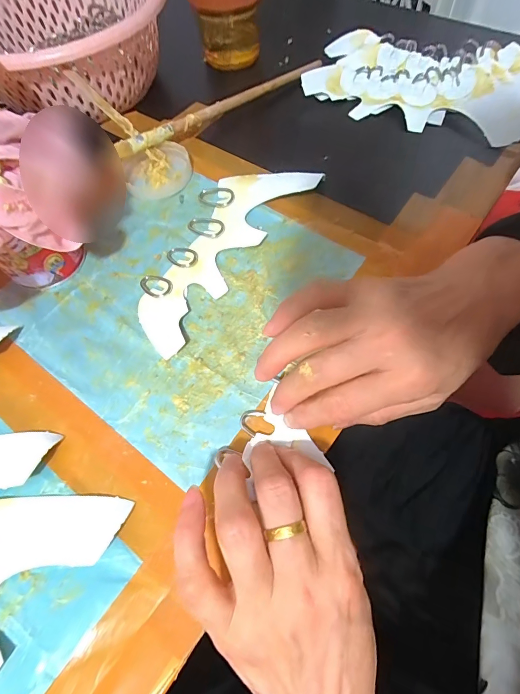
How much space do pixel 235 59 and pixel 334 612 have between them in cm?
53.3

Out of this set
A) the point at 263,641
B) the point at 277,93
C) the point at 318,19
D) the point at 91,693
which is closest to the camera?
the point at 263,641

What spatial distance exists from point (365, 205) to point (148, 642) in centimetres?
41.4

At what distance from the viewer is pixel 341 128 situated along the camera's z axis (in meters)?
0.380

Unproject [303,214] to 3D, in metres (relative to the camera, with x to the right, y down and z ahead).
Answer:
(0.038, -0.116, 0.317)

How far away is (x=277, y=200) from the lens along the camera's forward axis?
0.323m

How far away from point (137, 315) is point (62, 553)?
0.163 m

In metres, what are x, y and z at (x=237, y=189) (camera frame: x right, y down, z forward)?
(-0.020, -0.143, 0.329)

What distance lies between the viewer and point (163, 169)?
34.4cm

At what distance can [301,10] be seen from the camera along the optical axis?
47.2 centimetres

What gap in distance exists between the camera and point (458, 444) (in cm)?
42.0

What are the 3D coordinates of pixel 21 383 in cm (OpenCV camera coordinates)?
(-17.4, 2.7, 26.1)

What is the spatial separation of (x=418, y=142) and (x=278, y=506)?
14.53 inches

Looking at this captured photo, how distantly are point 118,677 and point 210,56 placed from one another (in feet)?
1.874

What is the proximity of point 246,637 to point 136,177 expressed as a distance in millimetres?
364

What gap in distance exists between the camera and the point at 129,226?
32.3cm

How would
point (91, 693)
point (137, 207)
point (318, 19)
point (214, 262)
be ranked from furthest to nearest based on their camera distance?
1. point (318, 19)
2. point (137, 207)
3. point (214, 262)
4. point (91, 693)

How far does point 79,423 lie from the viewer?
0.803ft

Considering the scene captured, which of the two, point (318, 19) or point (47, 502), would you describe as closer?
point (47, 502)

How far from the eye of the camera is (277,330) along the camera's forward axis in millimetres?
217

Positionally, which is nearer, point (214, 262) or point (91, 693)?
point (91, 693)

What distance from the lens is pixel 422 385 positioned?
18.5 cm

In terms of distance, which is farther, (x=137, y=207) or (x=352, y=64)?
(x=352, y=64)
